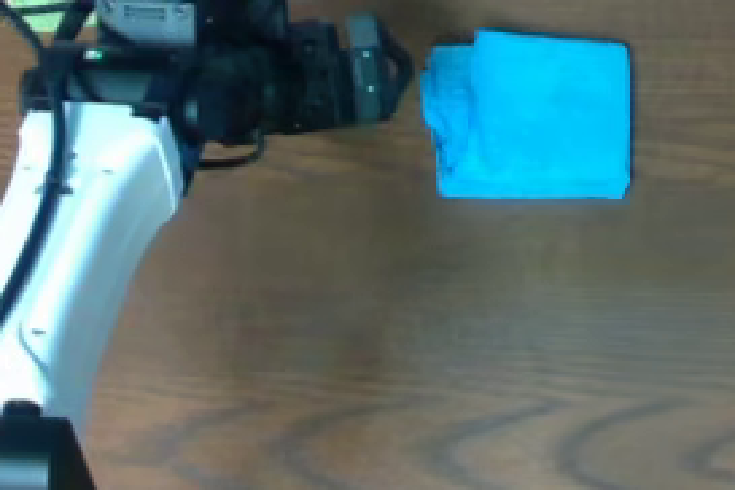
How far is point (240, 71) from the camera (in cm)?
68.9
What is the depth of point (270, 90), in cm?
71.2
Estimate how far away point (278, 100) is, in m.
0.722
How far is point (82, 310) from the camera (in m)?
0.496
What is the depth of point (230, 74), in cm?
68.0
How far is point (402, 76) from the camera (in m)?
0.797
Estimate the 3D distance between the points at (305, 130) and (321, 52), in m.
0.049
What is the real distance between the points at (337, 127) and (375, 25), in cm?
6.6
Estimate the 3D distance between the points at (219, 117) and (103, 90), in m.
0.075
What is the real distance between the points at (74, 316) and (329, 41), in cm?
28.9
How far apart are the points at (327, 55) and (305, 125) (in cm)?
4.5
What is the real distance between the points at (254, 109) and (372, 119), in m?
0.075
